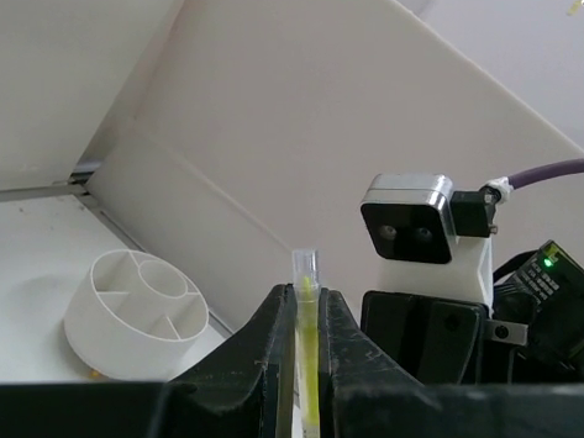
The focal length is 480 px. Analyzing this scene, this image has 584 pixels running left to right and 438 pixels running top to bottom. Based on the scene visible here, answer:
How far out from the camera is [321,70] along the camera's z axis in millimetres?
727

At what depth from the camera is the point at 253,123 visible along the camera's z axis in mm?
789

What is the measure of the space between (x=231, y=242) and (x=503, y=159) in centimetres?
45.1

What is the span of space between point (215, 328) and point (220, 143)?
0.30 meters

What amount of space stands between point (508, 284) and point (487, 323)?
73 millimetres

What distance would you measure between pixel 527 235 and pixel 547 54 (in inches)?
49.93

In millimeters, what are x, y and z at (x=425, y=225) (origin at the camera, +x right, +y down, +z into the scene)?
(62, 3, 220)

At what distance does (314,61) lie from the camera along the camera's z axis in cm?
72.8

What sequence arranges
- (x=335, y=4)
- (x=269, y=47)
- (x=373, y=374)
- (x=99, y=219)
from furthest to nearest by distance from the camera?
(x=99, y=219) → (x=269, y=47) → (x=335, y=4) → (x=373, y=374)

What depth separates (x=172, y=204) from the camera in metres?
0.86

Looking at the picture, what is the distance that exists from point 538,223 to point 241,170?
1.530ft

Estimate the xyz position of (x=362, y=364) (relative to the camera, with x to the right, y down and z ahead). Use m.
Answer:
(0.013, 0.026, 0.084)

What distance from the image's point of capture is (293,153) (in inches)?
30.41

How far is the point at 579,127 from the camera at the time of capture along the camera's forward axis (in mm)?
1607

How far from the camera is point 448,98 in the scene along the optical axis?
664mm

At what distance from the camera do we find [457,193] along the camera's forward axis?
224mm

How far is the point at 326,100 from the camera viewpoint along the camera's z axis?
734mm

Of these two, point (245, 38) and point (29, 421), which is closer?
point (29, 421)

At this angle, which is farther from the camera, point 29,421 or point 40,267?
point 40,267

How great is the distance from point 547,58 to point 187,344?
1.63 m

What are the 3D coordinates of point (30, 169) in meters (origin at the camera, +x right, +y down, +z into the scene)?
(-0.387, -0.072, 0.748)

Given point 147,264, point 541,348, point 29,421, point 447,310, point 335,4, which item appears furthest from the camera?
point 335,4

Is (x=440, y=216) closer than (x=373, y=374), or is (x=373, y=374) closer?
(x=373, y=374)
